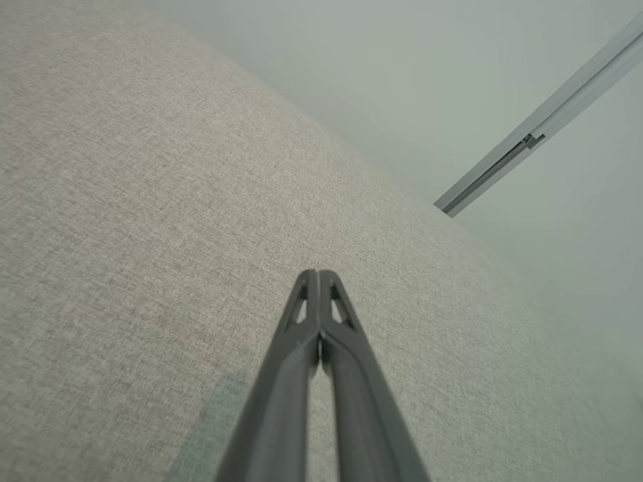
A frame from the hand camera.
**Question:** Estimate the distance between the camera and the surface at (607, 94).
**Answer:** approx. 56.7 centimeters

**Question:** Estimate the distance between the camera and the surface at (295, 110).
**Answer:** approx. 38.2 centimeters

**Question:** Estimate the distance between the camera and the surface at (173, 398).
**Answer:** approx. 12.6 centimeters

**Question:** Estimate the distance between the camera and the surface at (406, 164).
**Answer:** approx. 69.8 centimeters

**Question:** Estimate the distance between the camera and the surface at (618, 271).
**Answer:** approx. 74.7 centimeters

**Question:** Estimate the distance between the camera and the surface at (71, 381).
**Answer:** approx. 11.3 centimeters

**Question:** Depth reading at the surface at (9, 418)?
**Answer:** approx. 9.9 centimeters

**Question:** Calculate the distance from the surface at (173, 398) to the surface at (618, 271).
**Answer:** approx. 98.8 centimeters

